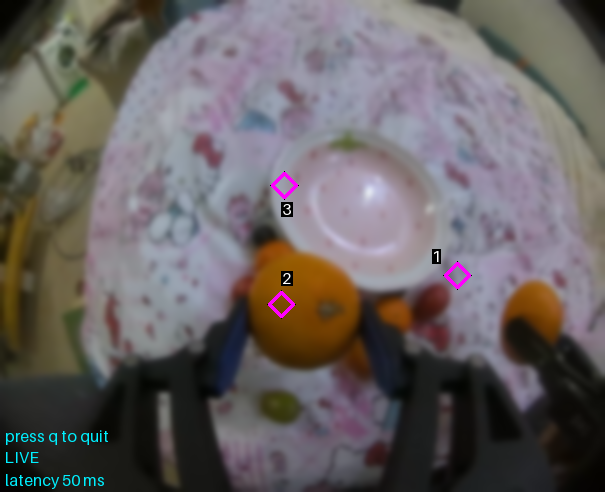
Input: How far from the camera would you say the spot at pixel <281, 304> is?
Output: 93 millimetres.
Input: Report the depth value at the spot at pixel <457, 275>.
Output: 223 millimetres.
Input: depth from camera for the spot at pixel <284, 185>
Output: 221 millimetres.
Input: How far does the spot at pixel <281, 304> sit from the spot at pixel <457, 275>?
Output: 226 millimetres.
